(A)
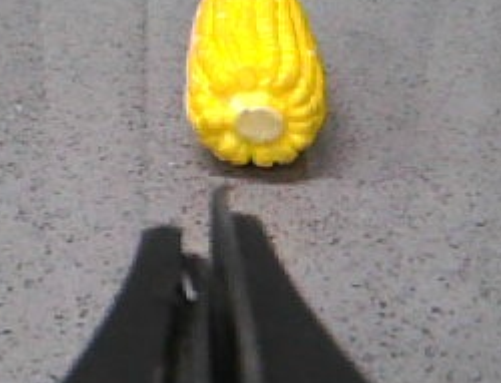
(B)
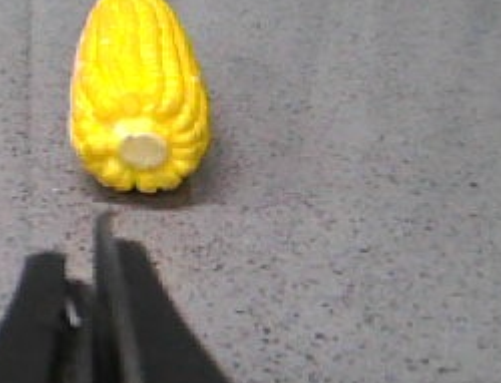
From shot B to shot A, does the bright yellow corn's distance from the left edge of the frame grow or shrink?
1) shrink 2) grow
2) grow

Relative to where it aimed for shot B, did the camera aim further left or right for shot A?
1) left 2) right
1) left

